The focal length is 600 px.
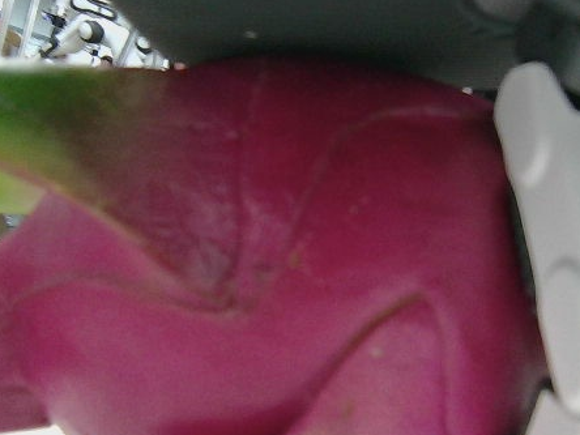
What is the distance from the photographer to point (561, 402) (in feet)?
0.233

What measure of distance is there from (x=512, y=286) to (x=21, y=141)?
2.87 inches

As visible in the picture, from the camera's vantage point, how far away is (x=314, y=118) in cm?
8.8

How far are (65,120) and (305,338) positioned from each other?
0.150ft

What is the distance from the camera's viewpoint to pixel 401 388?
0.274 feet

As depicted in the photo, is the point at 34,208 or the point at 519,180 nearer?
the point at 519,180

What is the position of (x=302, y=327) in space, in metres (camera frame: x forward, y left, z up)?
(0.084, -0.002, -0.015)

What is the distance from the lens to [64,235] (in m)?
0.094

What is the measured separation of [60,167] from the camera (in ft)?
0.284

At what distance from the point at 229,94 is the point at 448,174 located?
3.4 centimetres

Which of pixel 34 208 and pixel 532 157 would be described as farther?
pixel 34 208

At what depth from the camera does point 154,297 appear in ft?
0.287

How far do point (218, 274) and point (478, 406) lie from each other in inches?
1.66

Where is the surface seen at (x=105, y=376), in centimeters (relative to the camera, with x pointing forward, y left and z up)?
(9.0, 2.7, -2.4)

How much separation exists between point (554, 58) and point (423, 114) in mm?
20

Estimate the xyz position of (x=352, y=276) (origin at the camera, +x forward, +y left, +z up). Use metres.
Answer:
(0.083, -0.009, -0.008)

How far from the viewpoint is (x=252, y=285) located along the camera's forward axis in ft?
0.279

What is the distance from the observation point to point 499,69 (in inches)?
3.75

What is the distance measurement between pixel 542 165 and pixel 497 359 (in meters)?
0.029

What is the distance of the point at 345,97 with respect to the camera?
3.53 inches
